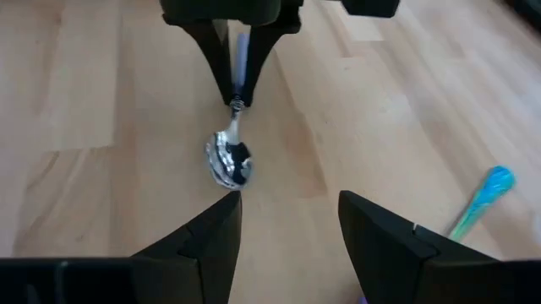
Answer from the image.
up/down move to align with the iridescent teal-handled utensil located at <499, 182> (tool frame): Down by 4.3 cm.
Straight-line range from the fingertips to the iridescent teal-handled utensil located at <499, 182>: 20.8 cm.
